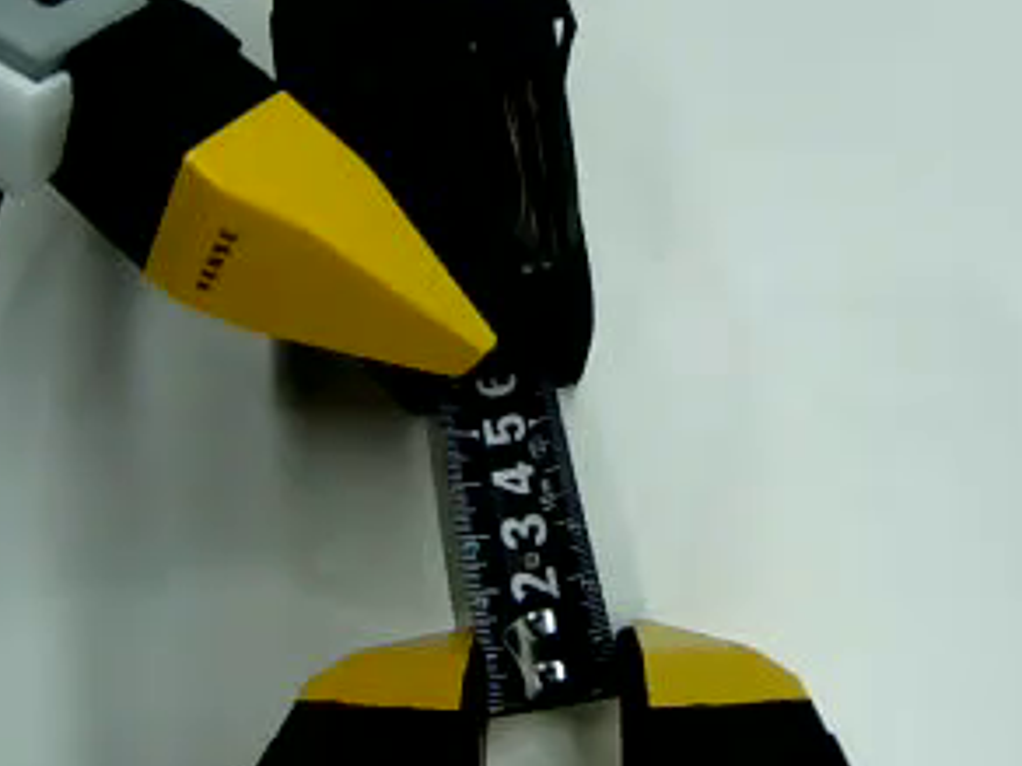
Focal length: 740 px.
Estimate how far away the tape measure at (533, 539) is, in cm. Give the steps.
Physical size: about 2.2 cm
Edge pixels: (456, 557), (586, 527)
Size in the image = sqrt((586 - 456)^2 + (557 - 527)^2) = 133 px
Distance = focal length * physical size / size in the image = 740 * 2.2 / 133 = 12.2 cm
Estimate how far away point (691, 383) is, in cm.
15.0
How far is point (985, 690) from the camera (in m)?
0.109
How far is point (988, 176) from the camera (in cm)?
17.1
